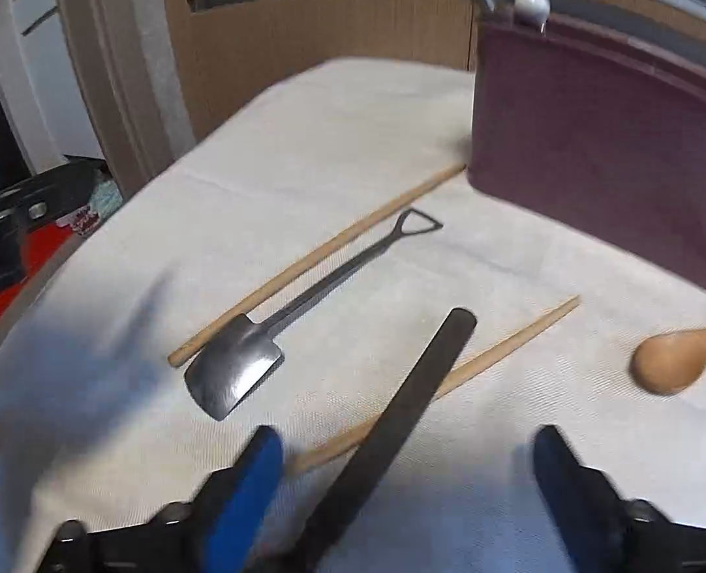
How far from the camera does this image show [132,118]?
544 millimetres

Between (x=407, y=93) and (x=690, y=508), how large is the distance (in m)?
0.367

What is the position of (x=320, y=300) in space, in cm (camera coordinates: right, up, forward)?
(-1.5, -0.6, 18.2)

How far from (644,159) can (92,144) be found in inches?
68.19

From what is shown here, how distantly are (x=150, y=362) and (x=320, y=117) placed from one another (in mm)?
236

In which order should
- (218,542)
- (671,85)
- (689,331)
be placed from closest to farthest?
(218,542) < (671,85) < (689,331)

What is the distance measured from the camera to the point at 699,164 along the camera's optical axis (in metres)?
0.129

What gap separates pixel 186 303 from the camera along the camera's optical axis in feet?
0.624

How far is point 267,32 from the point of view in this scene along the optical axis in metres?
0.466

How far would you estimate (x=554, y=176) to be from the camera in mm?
189

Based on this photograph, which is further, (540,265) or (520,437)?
(540,265)

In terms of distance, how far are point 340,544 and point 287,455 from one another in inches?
1.49

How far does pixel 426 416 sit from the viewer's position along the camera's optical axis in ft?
0.459

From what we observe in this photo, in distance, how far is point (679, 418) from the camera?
0.120 m

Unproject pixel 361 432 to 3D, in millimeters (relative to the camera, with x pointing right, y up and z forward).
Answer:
(2, -52, 138)

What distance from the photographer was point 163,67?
0.555 m

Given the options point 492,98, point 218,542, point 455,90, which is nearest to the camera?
point 218,542

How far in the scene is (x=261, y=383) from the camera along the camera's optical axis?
0.156 metres

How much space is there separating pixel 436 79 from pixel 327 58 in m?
0.173

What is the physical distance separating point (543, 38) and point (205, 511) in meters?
0.211

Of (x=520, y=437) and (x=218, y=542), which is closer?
(x=218, y=542)

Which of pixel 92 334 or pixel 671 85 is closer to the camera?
pixel 671 85

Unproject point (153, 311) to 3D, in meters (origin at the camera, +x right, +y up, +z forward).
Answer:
(-0.103, -0.011, 0.189)
